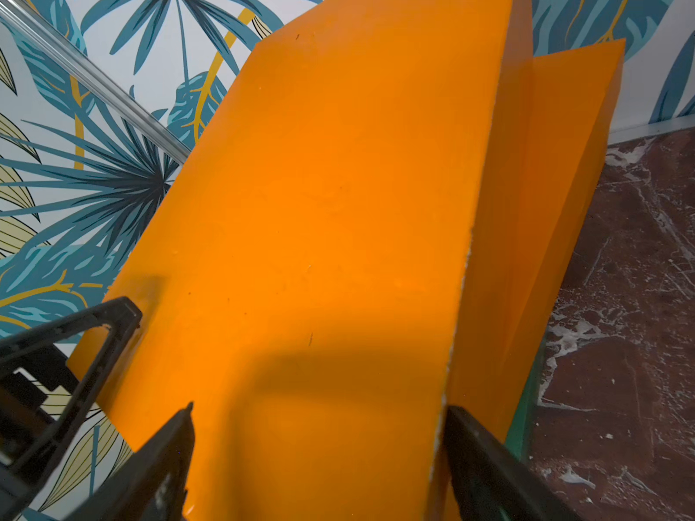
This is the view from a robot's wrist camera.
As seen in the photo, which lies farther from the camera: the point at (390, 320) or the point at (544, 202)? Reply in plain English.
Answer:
The point at (544, 202), I'd say.
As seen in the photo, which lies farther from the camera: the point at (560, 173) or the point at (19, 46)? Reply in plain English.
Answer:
The point at (19, 46), I'd say.
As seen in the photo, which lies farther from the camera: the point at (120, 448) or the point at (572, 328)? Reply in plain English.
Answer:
The point at (120, 448), I'd say.
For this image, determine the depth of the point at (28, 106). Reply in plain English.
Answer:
The point at (28, 106) sits about 47.5 centimetres away.
